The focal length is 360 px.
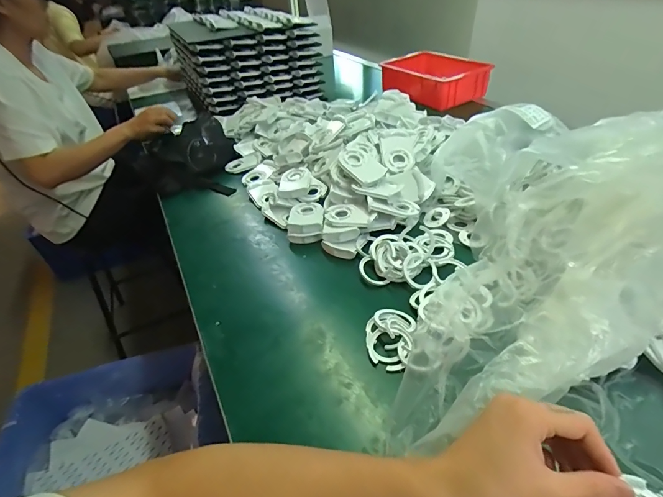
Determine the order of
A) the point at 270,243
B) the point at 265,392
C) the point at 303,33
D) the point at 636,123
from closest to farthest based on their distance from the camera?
the point at 265,392, the point at 636,123, the point at 270,243, the point at 303,33

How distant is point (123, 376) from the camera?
114.7 cm

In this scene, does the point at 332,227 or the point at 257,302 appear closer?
the point at 257,302

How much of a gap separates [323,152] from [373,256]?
0.963ft

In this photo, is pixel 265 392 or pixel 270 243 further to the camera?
pixel 270 243

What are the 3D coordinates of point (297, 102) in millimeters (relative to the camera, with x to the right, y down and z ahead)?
(-102, -436, 1071)

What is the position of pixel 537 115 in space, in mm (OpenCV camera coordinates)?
(352, -228, 613)

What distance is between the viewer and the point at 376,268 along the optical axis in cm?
52.0

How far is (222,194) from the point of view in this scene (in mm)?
740

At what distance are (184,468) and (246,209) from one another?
48.4cm

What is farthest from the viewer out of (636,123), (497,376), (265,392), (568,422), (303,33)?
(303,33)

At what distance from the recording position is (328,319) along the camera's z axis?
0.467 meters

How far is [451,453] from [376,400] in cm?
12.3

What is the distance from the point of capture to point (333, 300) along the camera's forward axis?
0.491m

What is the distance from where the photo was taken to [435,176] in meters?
0.625

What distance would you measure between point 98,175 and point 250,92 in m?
0.497

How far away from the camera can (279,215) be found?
65.2 cm

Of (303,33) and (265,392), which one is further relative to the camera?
(303,33)

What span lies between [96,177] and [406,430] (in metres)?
1.056

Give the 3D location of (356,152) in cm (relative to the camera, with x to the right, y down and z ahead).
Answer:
(4.4, -16.7, 62.5)

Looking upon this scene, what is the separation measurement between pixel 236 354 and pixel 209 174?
490 mm

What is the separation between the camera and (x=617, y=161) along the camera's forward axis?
37.0cm

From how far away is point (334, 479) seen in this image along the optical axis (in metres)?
0.274
